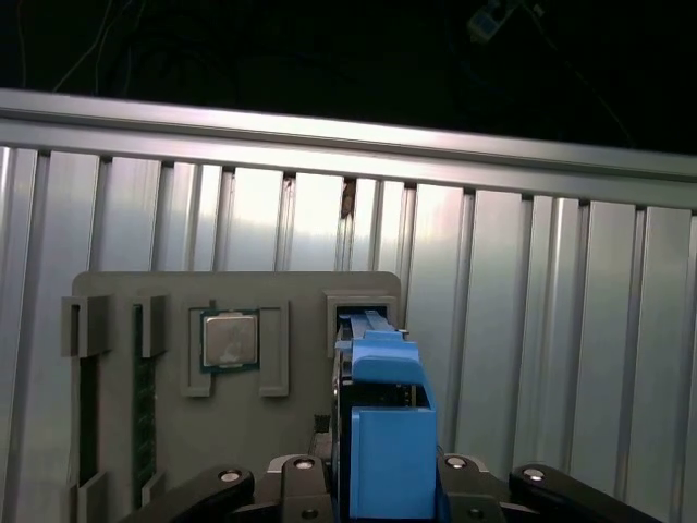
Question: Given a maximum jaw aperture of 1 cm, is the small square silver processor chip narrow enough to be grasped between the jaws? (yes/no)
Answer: no

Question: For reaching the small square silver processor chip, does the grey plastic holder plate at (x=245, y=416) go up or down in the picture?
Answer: up

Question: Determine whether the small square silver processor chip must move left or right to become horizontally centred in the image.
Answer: right

